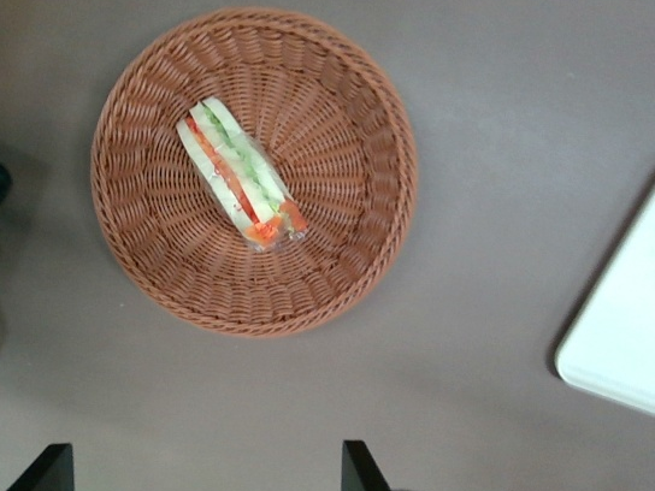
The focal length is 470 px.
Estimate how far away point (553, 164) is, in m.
0.46
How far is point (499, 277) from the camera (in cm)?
49.3
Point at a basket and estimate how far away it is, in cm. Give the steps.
Position in the image: (354, 258)
Endpoints: (90, 172), (417, 172)
Apparent size = 417 - 90 = 327 px
Physical size: about 29.2 cm
Depth = focal length * physical size / apparent size = 470 * 29.2 / 327 = 42.0 cm
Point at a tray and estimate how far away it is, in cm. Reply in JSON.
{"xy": [619, 342], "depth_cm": 50.6}
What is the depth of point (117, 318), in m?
0.51
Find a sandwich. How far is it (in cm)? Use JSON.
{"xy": [236, 172], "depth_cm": 37.8}
